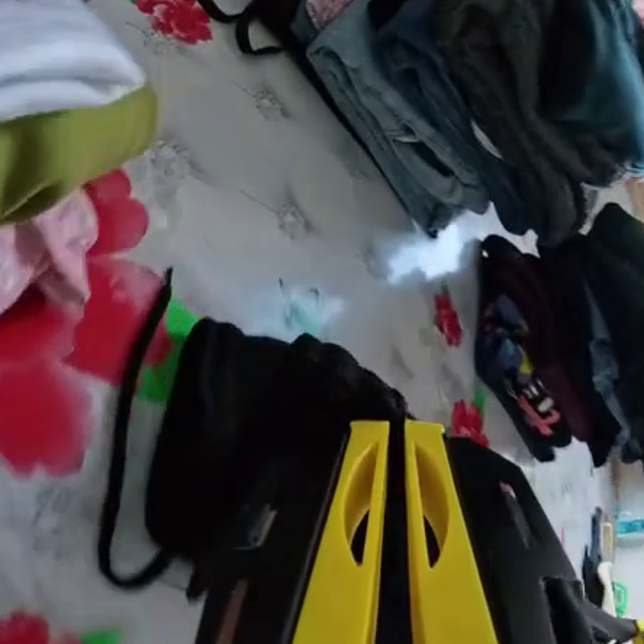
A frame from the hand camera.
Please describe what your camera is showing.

A yellow and black gripper reaches toward a black cloth item on a pale surface with red flowers, with stacks of folded clothes around it.

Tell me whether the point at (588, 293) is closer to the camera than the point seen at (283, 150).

no

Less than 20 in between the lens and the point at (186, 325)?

yes

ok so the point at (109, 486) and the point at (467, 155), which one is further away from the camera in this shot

point at (467, 155)

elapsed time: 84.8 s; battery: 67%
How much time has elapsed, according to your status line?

84.8 s

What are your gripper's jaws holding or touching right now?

The jaws seem to be holding or touching a black piece of fabric with a cord or strap.

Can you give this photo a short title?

Folded clothes on floral fabric

